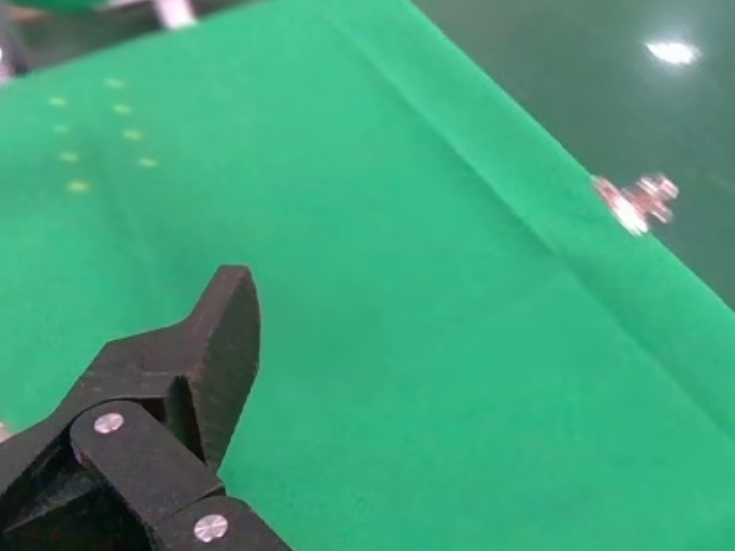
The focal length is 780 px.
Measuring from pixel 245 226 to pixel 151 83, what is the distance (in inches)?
12.22

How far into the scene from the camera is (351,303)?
0.670m

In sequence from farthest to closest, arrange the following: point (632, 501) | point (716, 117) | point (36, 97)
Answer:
point (36, 97)
point (716, 117)
point (632, 501)

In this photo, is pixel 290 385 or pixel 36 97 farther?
pixel 36 97

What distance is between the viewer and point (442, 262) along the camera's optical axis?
0.678 metres

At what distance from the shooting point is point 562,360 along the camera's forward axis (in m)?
0.584

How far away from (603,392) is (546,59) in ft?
1.416

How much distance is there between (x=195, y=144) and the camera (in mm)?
866

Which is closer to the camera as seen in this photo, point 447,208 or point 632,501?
point 632,501

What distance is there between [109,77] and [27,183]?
19.4 centimetres

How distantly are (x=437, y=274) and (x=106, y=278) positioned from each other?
30.9 cm

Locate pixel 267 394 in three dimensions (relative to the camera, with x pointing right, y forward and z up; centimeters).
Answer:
(-7.6, 62.9, -9.3)

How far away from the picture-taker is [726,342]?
21.96 inches

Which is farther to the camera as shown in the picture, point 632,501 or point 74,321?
point 74,321

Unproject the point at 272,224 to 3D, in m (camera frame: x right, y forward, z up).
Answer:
(-0.088, 0.757, 0.049)

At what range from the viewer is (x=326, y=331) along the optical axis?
0.657 m

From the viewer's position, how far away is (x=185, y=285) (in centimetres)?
72.3

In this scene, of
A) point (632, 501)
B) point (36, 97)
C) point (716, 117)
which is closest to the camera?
point (632, 501)

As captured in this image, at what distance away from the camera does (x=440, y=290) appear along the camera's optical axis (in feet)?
2.160

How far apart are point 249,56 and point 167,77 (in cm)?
10.2

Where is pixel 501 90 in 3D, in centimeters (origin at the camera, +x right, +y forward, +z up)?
(14.4, 81.5, 19.7)

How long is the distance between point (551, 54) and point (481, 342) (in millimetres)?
392

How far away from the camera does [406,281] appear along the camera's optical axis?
67.3 cm
